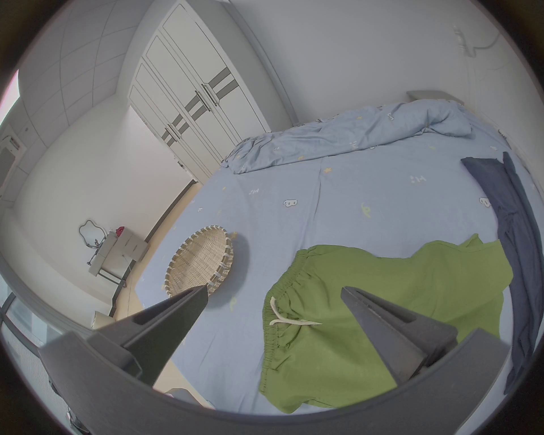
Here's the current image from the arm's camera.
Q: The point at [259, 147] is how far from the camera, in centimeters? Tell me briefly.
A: Approximately 88.3 centimetres.
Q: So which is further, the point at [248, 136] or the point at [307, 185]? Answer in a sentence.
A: That's the point at [248, 136].
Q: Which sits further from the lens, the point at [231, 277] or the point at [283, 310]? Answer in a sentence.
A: The point at [231, 277] is deeper.
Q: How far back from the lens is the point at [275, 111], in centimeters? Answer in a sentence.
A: The depth is 116.7 centimetres.
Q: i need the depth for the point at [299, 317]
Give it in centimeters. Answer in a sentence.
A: It's about 23.4 centimetres away.
